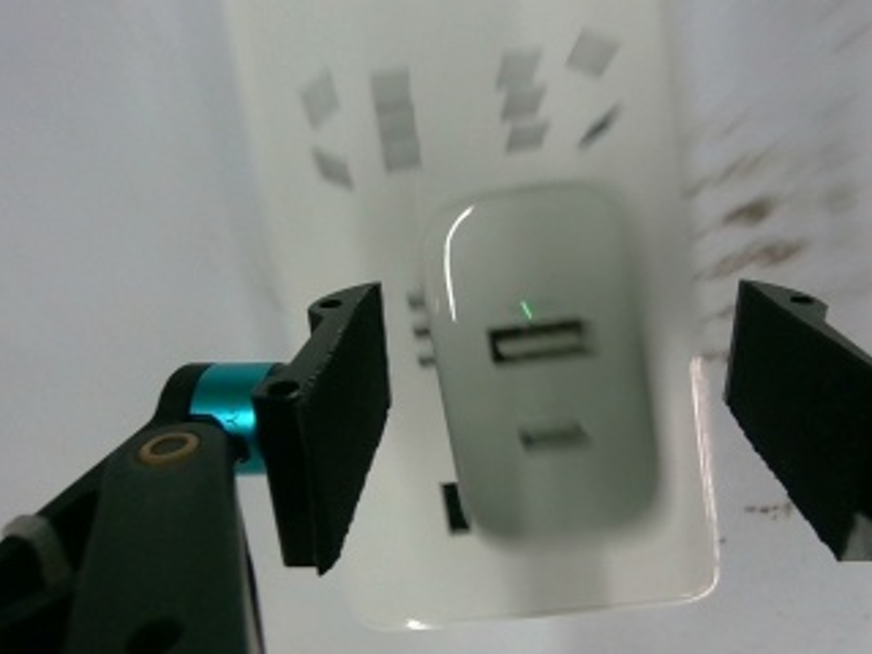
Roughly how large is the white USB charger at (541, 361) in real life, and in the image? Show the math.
Actual size ≈ 7.5 cm
Opposite edges: (524, 189), (559, 531)
Size in pixels = √((559 − 524)² + (531 − 189)²) = 344 px
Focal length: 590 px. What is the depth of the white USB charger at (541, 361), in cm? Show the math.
Depth = focal length × actual size ÷ size in pixels = 590 × 7.5 ÷ 344 = 12.9 cm
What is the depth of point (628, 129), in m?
0.118
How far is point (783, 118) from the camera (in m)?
0.142
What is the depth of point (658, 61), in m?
0.116
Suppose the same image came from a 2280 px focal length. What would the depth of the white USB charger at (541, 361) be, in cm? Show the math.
Depth = focal length × actual size ÷ size in pixels = 2280 × 7.5 ÷ 344 = 49.7 cm
